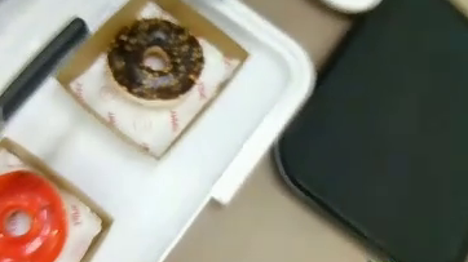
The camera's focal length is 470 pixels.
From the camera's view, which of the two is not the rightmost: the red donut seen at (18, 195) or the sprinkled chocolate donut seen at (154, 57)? the red donut
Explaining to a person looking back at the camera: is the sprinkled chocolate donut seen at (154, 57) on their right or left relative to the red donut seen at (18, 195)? left
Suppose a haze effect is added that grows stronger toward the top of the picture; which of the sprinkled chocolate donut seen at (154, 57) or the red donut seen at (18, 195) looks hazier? the sprinkled chocolate donut
